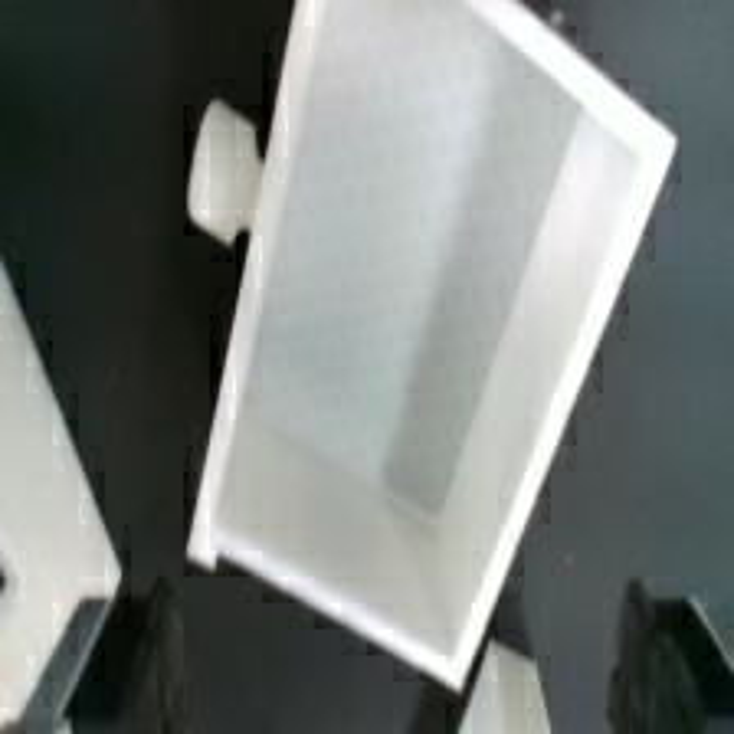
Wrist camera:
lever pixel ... not in frame
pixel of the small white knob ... (x=221, y=172)
